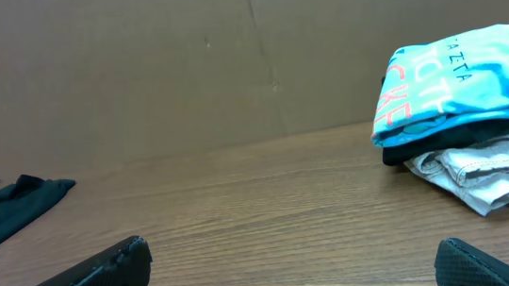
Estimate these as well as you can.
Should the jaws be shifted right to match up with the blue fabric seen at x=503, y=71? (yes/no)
yes

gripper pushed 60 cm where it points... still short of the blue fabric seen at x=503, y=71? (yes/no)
no

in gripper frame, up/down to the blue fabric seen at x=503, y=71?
up 0.7 cm

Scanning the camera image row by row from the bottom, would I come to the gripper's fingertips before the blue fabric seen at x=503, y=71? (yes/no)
yes

